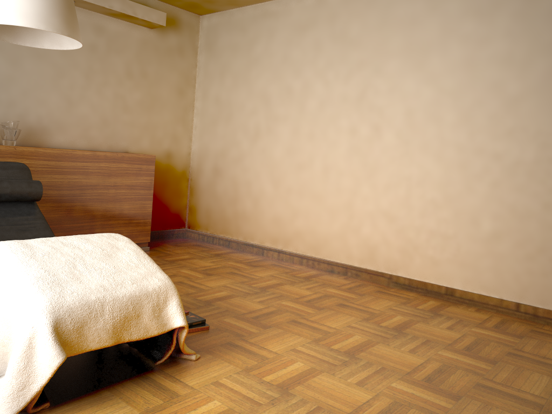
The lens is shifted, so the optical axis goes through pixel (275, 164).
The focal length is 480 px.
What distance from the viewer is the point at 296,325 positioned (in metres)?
2.70

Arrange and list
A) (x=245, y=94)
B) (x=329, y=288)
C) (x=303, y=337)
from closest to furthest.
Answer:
(x=303, y=337) → (x=329, y=288) → (x=245, y=94)

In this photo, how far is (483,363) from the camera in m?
2.34

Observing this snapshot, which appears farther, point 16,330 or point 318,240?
point 318,240

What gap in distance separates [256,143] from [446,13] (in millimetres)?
2078

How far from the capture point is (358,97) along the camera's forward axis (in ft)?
13.0

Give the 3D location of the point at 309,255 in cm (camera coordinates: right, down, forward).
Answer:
(30, 82, 424)

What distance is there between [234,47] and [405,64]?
6.40 ft

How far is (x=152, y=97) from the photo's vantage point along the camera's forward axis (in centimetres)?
489

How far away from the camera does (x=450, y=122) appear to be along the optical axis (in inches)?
137

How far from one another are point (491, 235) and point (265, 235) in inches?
81.3

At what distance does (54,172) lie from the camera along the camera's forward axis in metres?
3.72

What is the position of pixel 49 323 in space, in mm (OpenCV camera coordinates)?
(-775, 544, 1628)

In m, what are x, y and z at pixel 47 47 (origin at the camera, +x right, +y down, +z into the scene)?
(-1.16, -0.59, 2.42)

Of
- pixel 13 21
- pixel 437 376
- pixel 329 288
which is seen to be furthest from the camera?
pixel 329 288

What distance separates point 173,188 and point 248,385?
343cm

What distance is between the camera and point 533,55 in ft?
10.3

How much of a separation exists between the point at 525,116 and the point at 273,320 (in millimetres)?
2107

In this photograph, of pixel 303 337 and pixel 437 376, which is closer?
pixel 437 376

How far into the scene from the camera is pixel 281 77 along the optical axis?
14.8ft

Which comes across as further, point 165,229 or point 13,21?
point 165,229

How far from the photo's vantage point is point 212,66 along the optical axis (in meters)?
5.16

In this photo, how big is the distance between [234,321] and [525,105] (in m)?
2.33
